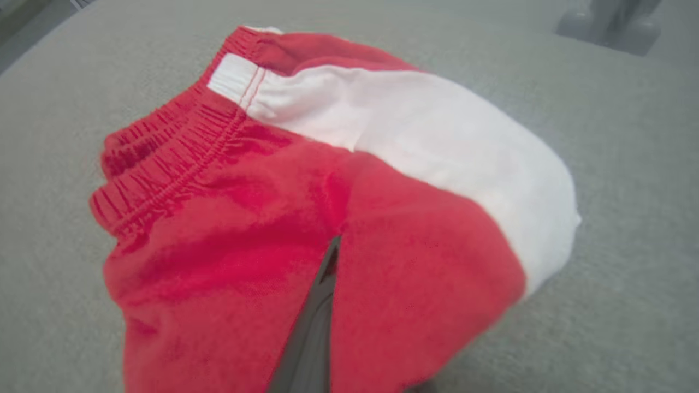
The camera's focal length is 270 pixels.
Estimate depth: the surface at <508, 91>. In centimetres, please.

~15.7 cm

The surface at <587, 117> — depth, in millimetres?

~134 mm

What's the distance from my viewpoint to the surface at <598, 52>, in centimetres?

~16.1 cm

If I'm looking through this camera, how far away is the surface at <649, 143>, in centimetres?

~11.9 cm

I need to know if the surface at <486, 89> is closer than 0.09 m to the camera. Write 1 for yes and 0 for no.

0

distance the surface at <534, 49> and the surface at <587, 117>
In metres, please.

~0.073 m

